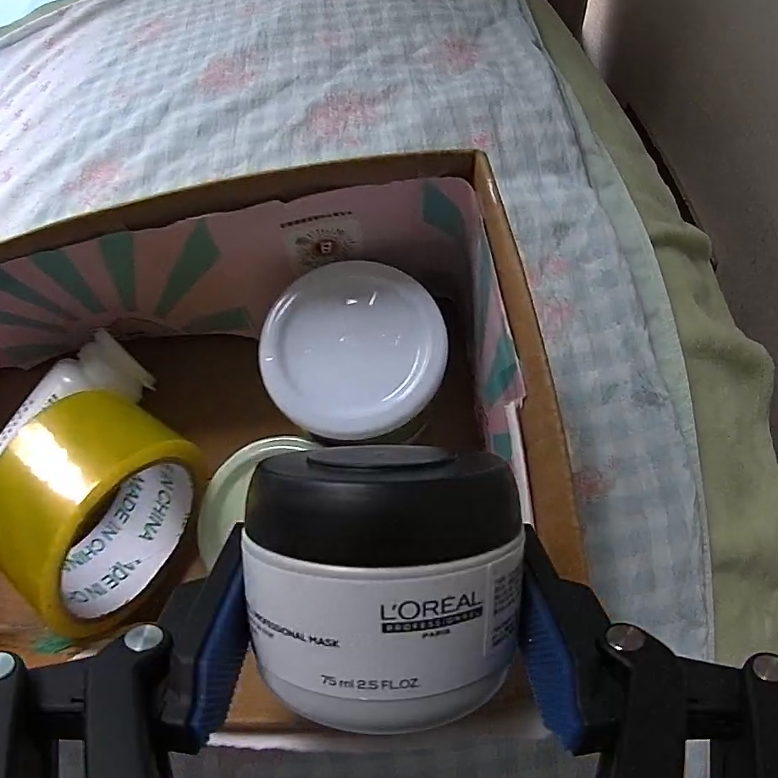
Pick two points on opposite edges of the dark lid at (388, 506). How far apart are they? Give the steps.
Actual size ≈ 5.0 cm
Opposite edges: (246, 506), (519, 506)
Apparent size = 519 − 246 = 273 px
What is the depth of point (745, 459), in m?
0.22
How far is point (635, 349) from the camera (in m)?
0.22
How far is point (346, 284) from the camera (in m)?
0.18
